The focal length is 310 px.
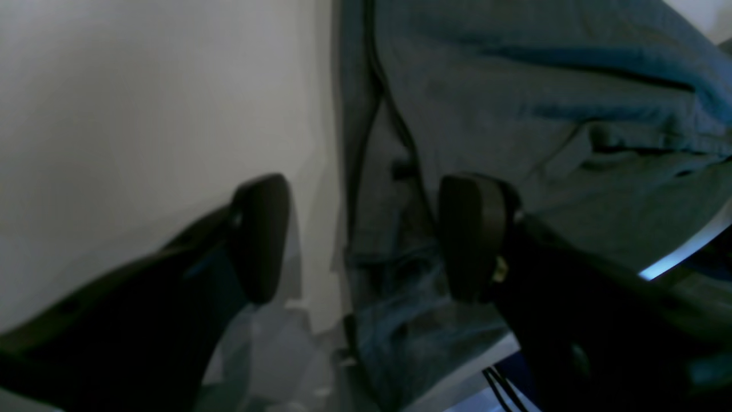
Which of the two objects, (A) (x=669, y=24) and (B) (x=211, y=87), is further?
(A) (x=669, y=24)

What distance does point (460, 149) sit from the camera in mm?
128

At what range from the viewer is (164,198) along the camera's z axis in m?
0.11

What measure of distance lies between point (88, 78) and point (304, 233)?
86 millimetres

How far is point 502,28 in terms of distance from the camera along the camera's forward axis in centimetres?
12.2

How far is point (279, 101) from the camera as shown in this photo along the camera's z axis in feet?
0.38

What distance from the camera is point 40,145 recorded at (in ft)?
0.31

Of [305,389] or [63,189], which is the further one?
[305,389]

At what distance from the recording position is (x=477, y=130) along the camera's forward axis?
0.13 meters

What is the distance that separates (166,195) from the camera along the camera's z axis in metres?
0.11

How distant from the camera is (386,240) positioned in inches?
4.78

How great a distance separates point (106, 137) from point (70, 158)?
0.01 meters

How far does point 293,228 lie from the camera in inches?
5.07

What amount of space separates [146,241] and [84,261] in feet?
0.06

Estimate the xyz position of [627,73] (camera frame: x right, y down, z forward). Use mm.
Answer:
(130, -69, 156)

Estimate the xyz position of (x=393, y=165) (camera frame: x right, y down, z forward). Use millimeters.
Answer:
(8, -17, 118)

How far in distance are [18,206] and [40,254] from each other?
0.054 feet

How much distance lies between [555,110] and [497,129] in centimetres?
3.3

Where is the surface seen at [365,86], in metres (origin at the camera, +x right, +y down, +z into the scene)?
(-0.002, -0.045, 0.114)

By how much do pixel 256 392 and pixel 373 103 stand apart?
13.6 centimetres
